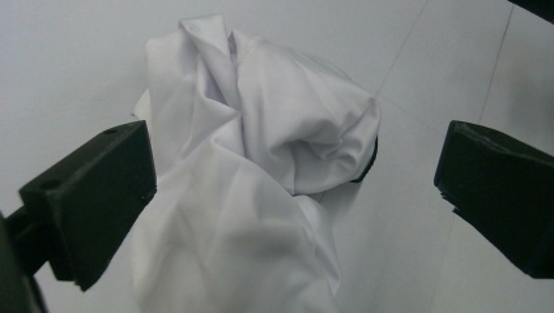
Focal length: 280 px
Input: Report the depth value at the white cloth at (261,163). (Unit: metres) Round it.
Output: The camera is 0.13 m from the white cloth at (261,163).
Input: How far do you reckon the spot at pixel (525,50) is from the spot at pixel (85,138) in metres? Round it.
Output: Estimated: 0.43 m.
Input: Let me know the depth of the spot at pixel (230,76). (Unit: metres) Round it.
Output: Approximately 0.14 m.
